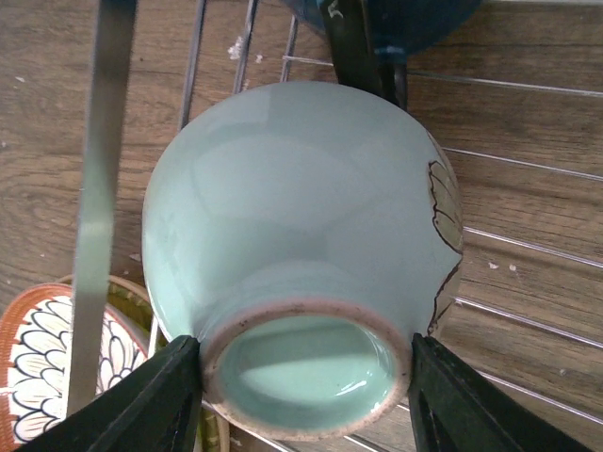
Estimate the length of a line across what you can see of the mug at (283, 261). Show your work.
Physical size ≈ 9.6 cm
Edge pixels: (143, 261), (460, 261)
Size in the image = 460 - 143 = 317 px
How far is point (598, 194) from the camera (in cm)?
15.7
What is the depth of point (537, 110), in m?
0.163
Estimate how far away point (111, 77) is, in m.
0.120
